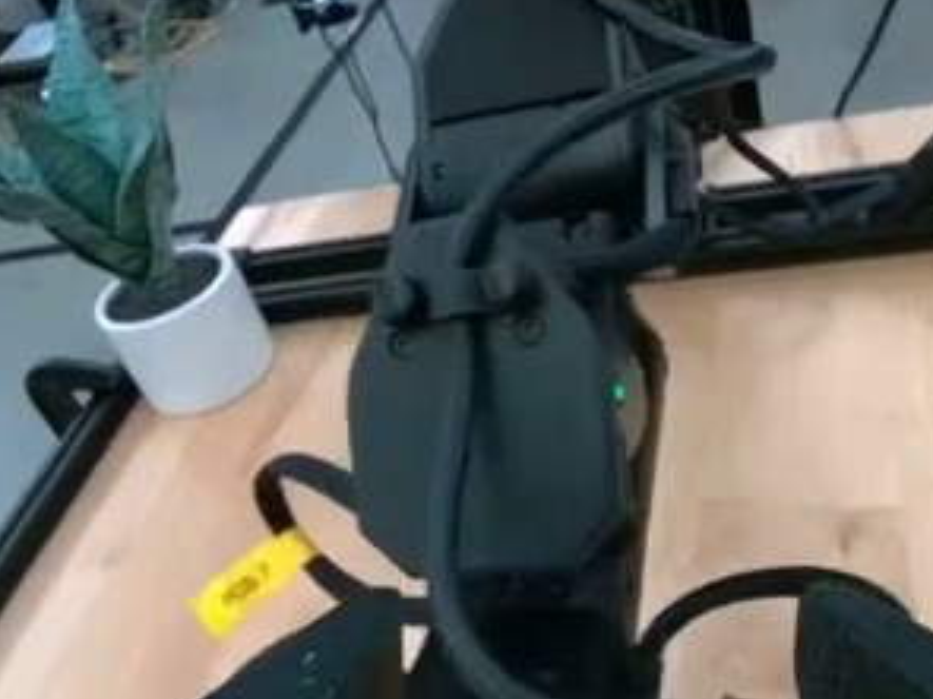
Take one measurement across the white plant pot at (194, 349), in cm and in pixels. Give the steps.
True size ≈ 9.0 cm
Edge pixels: (128, 366), (250, 299)
Apparent size = sqrt((250 - 128)^2 + (366 - 299)^2) = 139 px
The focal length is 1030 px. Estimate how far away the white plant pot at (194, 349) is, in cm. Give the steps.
Distance = focal length * true size / apparent size = 1030 * 9.0 / 139 = 66.7 cm
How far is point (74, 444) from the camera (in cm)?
68.0
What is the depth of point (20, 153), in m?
0.60
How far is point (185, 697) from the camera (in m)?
0.51
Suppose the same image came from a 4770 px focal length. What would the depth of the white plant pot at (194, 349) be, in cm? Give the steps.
Distance = focal length * true size / apparent size = 4770 * 9.0 / 139 = 308.8 cm
